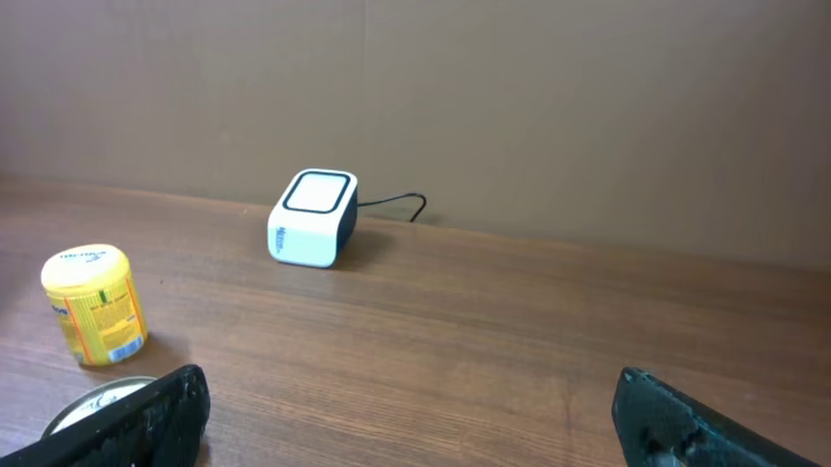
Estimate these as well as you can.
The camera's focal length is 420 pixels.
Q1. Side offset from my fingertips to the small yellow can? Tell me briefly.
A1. 0.257m left.

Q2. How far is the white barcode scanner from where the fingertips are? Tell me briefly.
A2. About 0.431m.

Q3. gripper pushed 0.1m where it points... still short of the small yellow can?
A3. Yes

